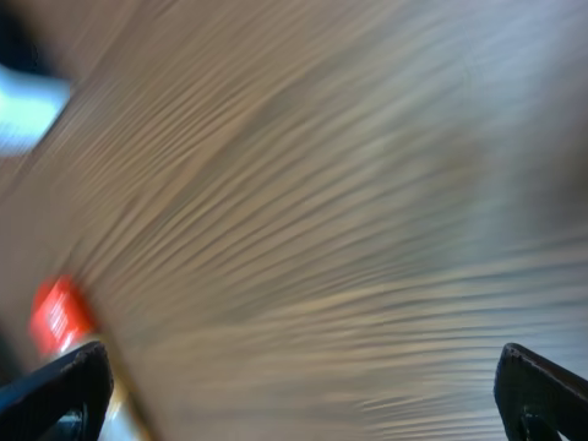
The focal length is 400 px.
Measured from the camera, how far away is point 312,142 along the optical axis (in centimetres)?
22.3

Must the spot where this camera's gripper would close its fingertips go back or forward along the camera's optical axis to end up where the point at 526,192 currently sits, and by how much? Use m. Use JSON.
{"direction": "forward", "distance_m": 0.077}

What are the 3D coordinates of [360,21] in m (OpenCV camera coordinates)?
(0.032, -0.096, 0.189)

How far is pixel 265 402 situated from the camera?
0.317 meters

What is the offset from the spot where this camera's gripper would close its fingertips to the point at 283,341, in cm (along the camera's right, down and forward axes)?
(-0.9, 5.2, 18.9)

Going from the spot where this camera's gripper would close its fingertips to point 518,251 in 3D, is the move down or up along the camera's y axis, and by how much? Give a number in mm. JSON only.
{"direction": "up", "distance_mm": 20}

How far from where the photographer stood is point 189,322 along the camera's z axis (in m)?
0.341

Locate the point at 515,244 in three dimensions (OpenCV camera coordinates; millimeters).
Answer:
(102, 11, 181)

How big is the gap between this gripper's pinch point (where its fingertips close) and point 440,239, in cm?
13.0

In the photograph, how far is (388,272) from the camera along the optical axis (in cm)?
22.1

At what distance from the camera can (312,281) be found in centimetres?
25.3

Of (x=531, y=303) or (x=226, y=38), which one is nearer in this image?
(x=531, y=303)

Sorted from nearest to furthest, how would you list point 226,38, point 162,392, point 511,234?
point 511,234 < point 226,38 < point 162,392

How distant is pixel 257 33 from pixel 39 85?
0.669 ft

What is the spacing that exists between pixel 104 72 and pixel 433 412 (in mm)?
327

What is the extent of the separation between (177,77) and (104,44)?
0.077m

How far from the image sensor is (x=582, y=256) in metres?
0.167

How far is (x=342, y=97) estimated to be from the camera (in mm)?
206

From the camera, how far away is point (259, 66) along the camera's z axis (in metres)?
0.227

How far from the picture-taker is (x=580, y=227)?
164 millimetres

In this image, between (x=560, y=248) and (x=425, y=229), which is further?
(x=425, y=229)

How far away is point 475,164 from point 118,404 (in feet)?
1.341

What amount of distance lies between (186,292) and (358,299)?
0.156 meters

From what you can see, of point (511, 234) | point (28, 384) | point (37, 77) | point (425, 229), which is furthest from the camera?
point (37, 77)

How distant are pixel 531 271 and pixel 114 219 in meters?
0.321

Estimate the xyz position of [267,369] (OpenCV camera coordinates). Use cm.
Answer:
(-2.0, 11.3, 30.3)

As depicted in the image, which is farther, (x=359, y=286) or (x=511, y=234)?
(x=359, y=286)
